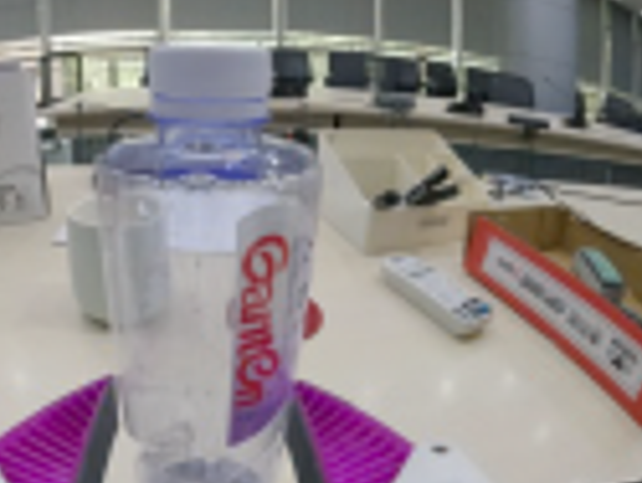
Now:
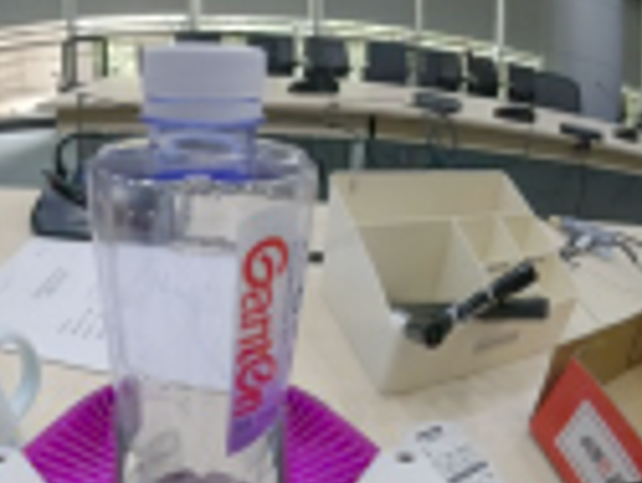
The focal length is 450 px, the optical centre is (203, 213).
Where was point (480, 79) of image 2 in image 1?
[438, 84]
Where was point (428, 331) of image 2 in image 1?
[382, 198]
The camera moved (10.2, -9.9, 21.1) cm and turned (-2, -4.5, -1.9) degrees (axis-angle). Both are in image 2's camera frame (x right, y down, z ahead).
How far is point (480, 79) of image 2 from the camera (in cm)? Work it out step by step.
In image 1: (438, 84)
Lens distortion: too large to triangulate
Depth by eye ≈ 461.4 cm
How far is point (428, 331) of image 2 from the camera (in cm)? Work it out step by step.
In image 1: (382, 198)
Lens distortion: too large to triangulate
Depth by eye ≈ 24.8 cm
